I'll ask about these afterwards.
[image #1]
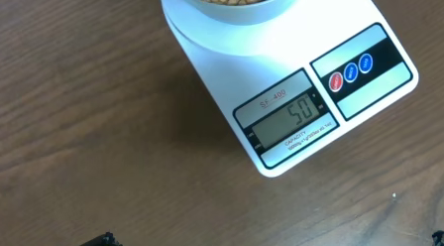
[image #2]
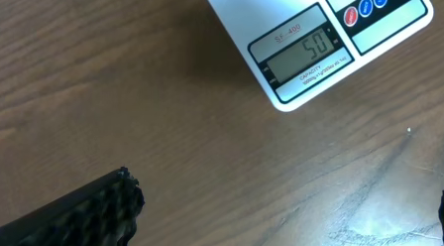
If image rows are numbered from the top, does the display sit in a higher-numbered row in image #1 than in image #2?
Yes.
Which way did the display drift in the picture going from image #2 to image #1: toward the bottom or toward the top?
Toward the bottom.
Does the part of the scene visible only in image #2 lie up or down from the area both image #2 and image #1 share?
Down.
